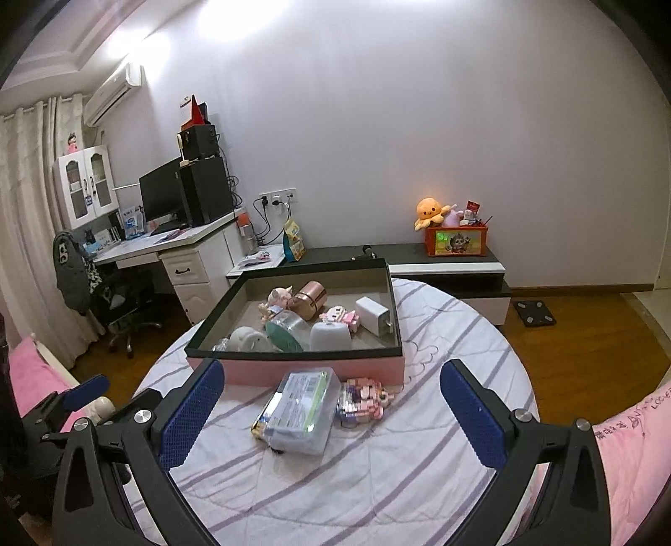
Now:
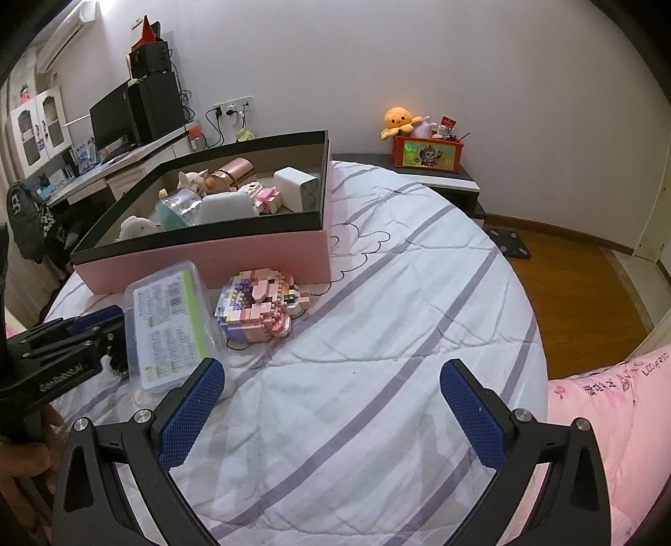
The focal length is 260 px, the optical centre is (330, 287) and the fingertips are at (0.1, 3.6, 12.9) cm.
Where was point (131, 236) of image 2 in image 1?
[251, 346]
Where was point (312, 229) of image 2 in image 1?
[396, 355]
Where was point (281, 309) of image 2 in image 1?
[378, 403]
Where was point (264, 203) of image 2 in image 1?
[349, 325]
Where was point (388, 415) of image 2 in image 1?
[442, 456]
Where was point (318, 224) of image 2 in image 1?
[400, 352]
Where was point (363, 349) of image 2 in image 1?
[427, 423]
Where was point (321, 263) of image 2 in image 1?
[399, 373]
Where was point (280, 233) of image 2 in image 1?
[376, 358]
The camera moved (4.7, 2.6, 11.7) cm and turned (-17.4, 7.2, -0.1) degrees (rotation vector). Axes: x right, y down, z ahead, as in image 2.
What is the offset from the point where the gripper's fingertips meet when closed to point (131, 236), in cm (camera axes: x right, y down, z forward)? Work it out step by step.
In image 1: (251, 346)
Lens distortion: too large to triangulate
Estimated depth ≈ 18.9 cm
Right of the camera ≈ -19.0 cm
Down from the camera ≈ -4.9 cm
From the fingertips = (right, down, depth) - fingertips = (-19.0, -4.9, 18.9) - (0.1, 3.6, 12.9) = (-19.1, -8.5, 6.0) cm
Would the fingertips close on that exact spot? no
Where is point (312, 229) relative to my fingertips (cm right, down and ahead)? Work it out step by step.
In image 1: (396, 355)
Lens distortion: too large to triangulate
Estimated depth ≈ 16.1 cm
Right of the camera = (x - centre x) × depth / focal length = (312 - 330) × 16.1 / 260 = -1.1 cm
Down from the camera = (y - centre y) × depth / focal length = (229 - 287) × 16.1 / 260 = -3.6 cm
From the fingertips = (right, down, depth) - fingertips = (-1.1, -3.6, 16.1) - (0.1, 3.6, 12.9) = (-1.2, -7.2, 3.2) cm
Would the fingertips close on that exact spot? no
